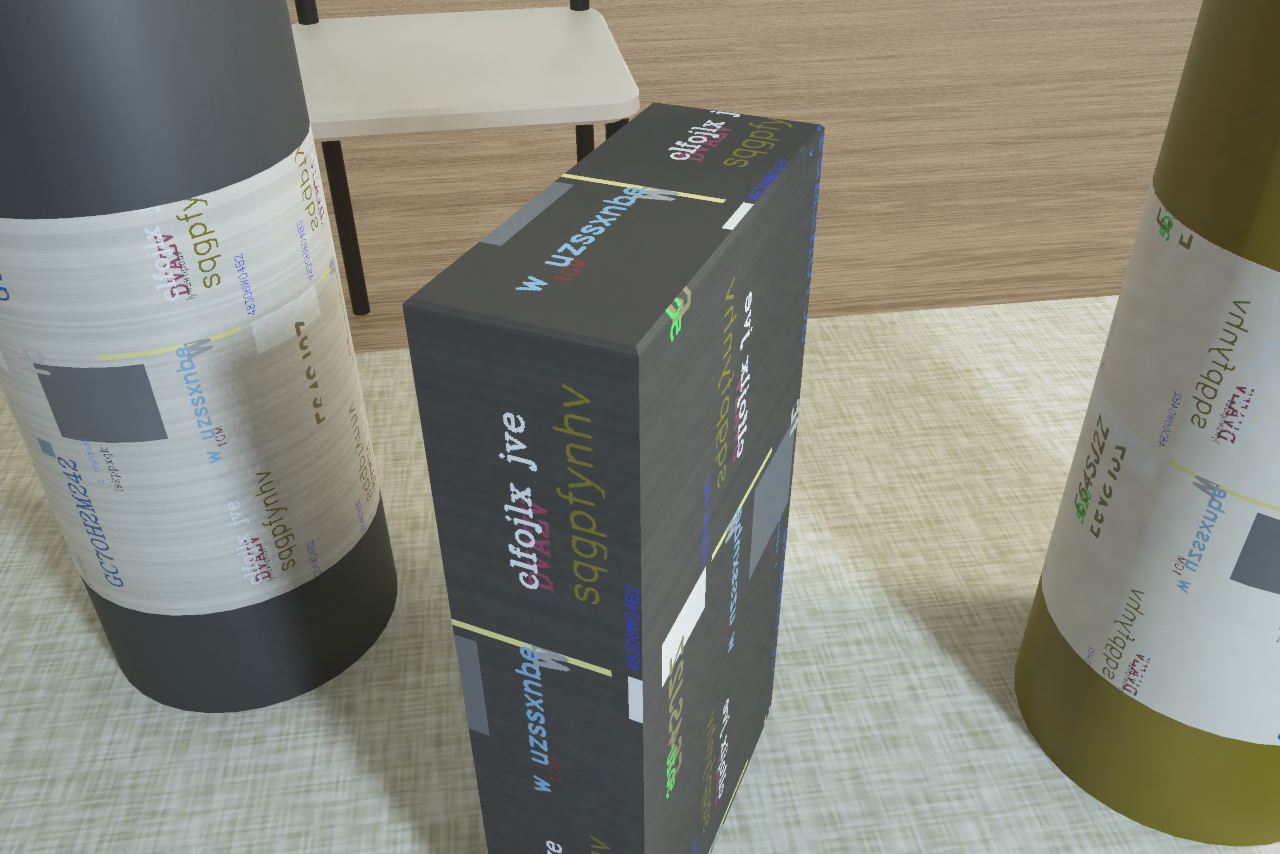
Distance of the point at (578, 555) from the lens? (in cm)

16.7 centimetres

How far does the camera sit from the box at pixel (622, 476)? (in cm)

15.4 centimetres

Where along the depth axis is the point at (307, 12), counting from the camera? (in cm)

147.4 centimetres

Depth to the point at (981, 141), please. (in cm)

235.9 centimetres

How far away from the viewer does the point at (1075, 652) sit? (in cm)

27.5 centimetres

What's nearer the camera in this picture, the point at (909, 240) or the point at (359, 156)?

the point at (909, 240)

depth from camera for the point at (936, 543)
(in cm)

36.9 centimetres

